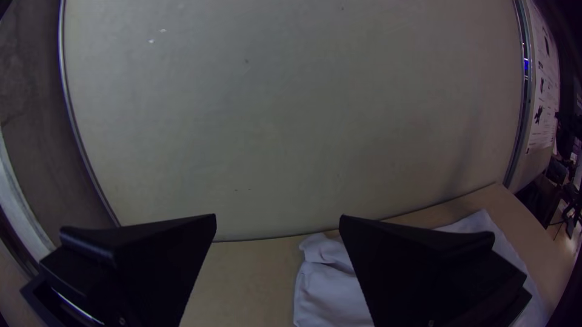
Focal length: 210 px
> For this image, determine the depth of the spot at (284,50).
31.2 cm from the camera.
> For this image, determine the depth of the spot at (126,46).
26.4 cm from the camera.
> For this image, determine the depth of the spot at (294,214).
47.0 cm from the camera.
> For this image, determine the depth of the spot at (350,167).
42.7 cm from the camera.
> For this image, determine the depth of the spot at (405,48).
31.2 cm from the camera.
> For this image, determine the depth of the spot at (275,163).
40.9 cm from the camera.
